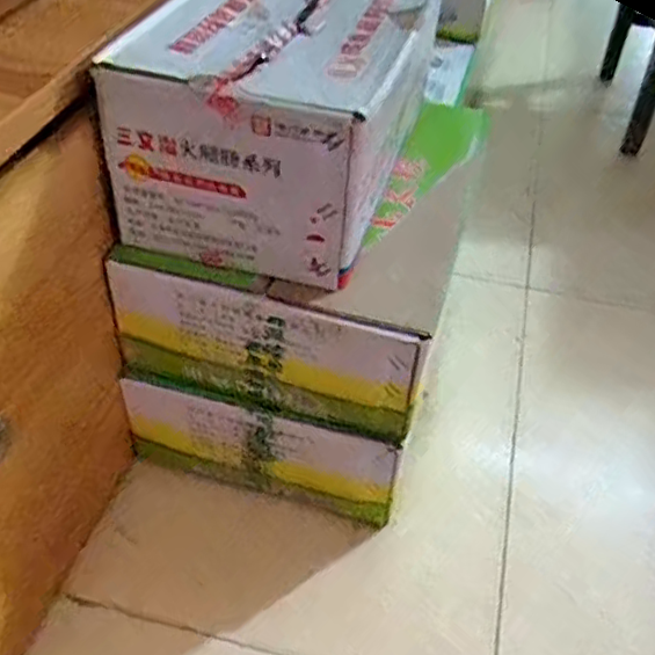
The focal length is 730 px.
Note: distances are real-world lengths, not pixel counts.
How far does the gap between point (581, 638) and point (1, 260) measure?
646 millimetres

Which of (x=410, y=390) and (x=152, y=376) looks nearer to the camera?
(x=410, y=390)

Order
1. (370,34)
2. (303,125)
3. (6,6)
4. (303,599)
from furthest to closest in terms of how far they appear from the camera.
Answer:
(303,599), (370,34), (6,6), (303,125)

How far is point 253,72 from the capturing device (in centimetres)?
57.3

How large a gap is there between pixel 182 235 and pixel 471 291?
57.3 centimetres

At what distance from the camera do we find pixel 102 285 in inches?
26.58

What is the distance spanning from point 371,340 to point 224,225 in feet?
0.51

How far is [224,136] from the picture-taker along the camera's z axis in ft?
1.80

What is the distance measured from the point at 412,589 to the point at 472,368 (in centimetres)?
38.1

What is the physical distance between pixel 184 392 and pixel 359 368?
200mm

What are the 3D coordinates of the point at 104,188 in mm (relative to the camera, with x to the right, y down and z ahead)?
(-189, -118, 621)

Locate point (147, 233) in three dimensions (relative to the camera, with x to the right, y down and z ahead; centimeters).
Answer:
(-15.6, -8.2, 63.4)

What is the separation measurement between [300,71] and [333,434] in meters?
0.33

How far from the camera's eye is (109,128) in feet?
1.88

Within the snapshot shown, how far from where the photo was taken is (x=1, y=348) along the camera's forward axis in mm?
540

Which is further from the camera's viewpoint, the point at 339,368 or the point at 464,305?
the point at 464,305

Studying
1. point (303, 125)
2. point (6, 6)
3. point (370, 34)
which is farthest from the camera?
point (370, 34)

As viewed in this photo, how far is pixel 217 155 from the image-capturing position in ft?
1.84

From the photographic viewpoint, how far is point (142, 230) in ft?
2.08

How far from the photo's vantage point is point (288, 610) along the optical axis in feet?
2.38

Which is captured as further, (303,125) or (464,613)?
(464,613)

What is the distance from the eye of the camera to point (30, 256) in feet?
1.81

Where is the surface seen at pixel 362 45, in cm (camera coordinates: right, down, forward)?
(3.0, -24.2, 62.1)
